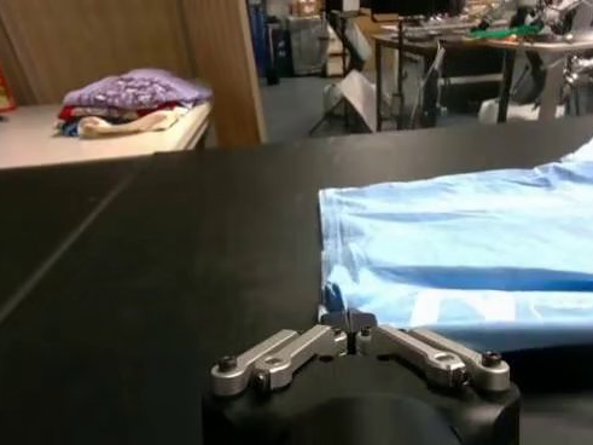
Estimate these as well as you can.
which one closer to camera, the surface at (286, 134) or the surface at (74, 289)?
The surface at (74, 289).

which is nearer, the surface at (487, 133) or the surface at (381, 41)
The surface at (487, 133).

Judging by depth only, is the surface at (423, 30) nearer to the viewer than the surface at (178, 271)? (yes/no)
No.

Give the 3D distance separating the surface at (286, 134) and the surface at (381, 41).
118.1 cm.

